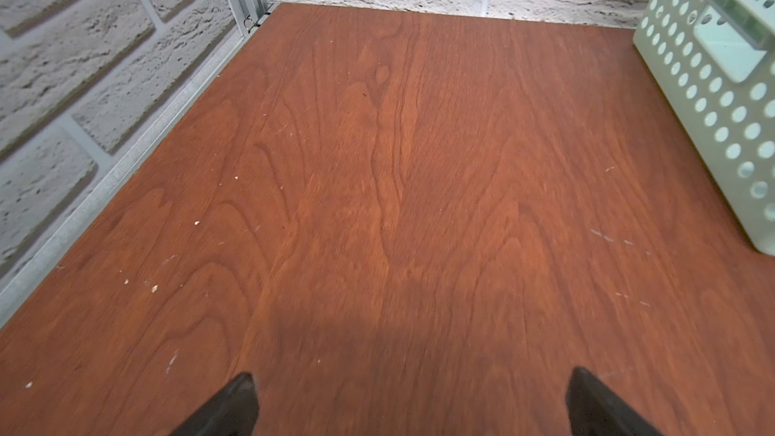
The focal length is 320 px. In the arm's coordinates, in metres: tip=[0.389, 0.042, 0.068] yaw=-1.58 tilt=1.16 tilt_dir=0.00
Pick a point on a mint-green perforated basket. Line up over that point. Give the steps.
Mint-green perforated basket: at (754, 114)
Where the gripper would land: (416, 409)
Offset right in the picture ≈ 0.197 m
Offset up in the picture ≈ 0.131 m
Picture right, in the arm's axes = (cos(yaw), sin(yaw)) = (cos(-1.58), sin(-1.58)) = (-0.009, -1.000)
Picture up, in the arm's axes = (-sin(yaw), cos(yaw)) = (1.000, -0.009)
Move = offset right * picture right + offset up * picture up = 0.197 * (-0.009, -1.000) + 0.131 * (1.000, -0.009) = (0.129, -0.198) m
Target = tip + move = (0.389, 0.042) + (0.129, -0.198) = (0.518, -0.156) m
Length of the move = sqrt(0.129^2 + (-0.198)^2) = 0.236 m
Already lined up (within 0.02 m)? 0.236 >= 0.02, so no
